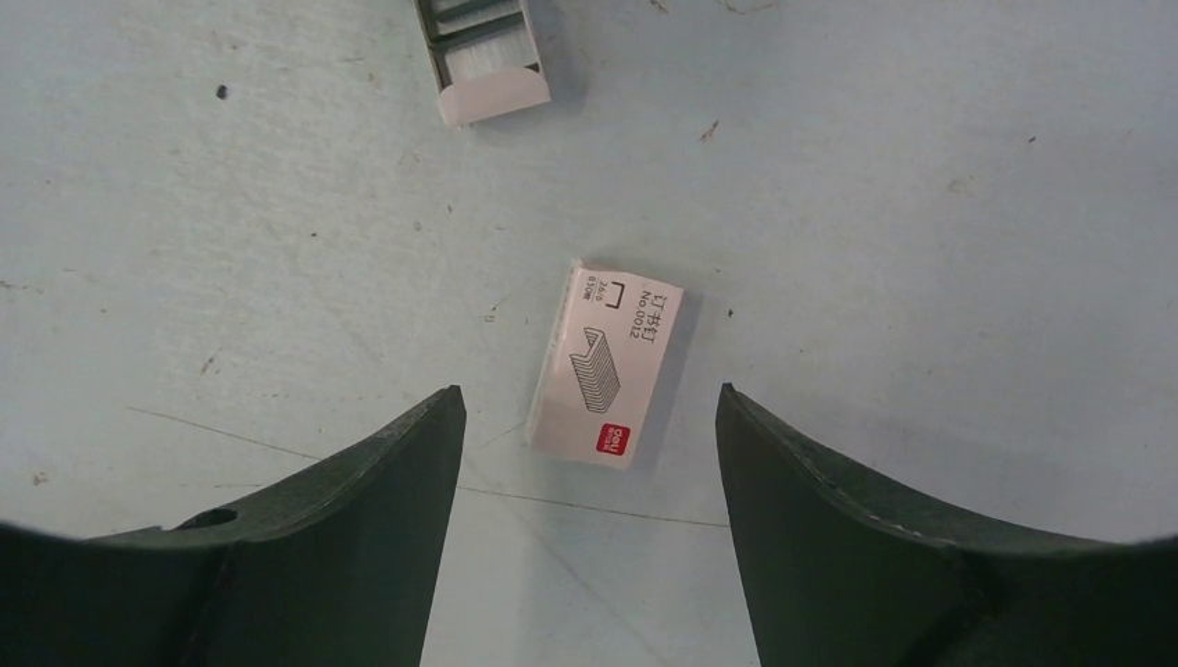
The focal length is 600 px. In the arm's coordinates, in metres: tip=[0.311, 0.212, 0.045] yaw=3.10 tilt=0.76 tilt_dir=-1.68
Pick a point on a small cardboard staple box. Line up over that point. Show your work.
Small cardboard staple box: at (616, 320)
Spot straight below the gripper: (584, 388)
Gap right in the picture ≈ 0.008 m
Gap up in the picture ≈ 0.019 m
Picture right, in the arm's axes = (cos(yaw), sin(yaw)) = (cos(3.10), sin(3.10)) = (-0.999, 0.042)
Picture up, in the arm's axes = (-sin(yaw), cos(yaw)) = (-0.042, -0.999)
Move = gap right × picture right + gap up × picture up = 0.008 × (-0.999, 0.042) + 0.019 × (-0.042, -0.999) = (-0.009, -0.019) m
New position = tip + move = (0.311, 0.212) + (-0.009, -0.019) = (0.302, 0.193) m
Distance to move = √((-0.009)² + (-0.019)²) = 0.021 m
Lined up before moving (within 0.02 m)? 0.021 ≥ 0.02, so no
